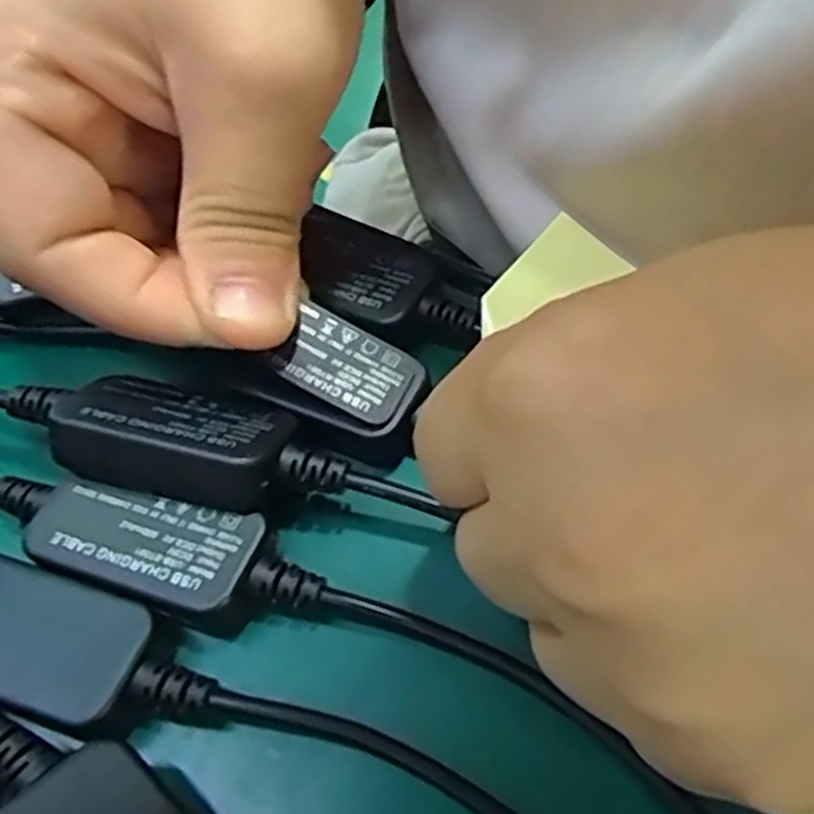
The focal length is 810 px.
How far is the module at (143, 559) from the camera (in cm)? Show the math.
Edges: (23, 528), (248, 571)
Physical span ≈ 4.2 cm
Apparent span = √((248 - 23)² + (571 - 528)²) = 229 px
Depth = focal length × physical span / apparent span = 810 × 4.2 / 229 = 14.9 cm
